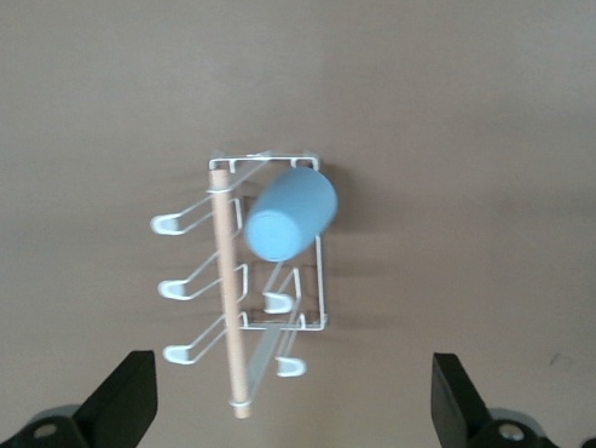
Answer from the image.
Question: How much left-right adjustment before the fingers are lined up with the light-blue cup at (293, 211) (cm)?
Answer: left: 1.8

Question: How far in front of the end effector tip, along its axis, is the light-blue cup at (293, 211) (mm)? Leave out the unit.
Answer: 277

